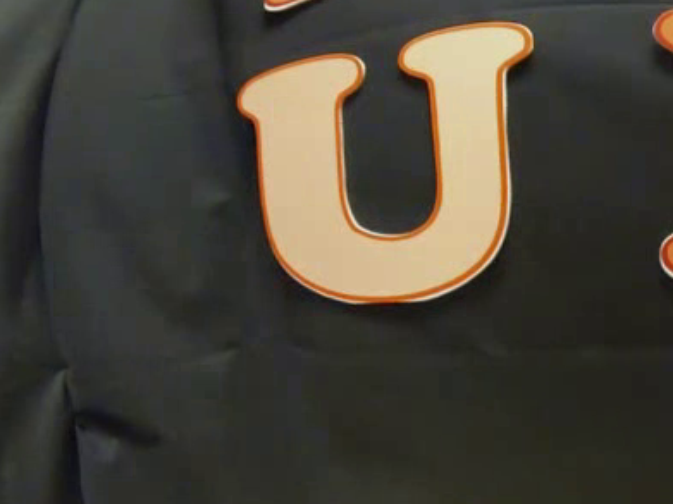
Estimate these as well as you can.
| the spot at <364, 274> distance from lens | 21 inches. |
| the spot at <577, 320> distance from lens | 19 inches. |
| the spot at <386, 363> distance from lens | 22 inches. |
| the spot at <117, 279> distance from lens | 22 inches. |
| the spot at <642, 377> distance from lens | 18 inches. |
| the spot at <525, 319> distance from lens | 19 inches. |
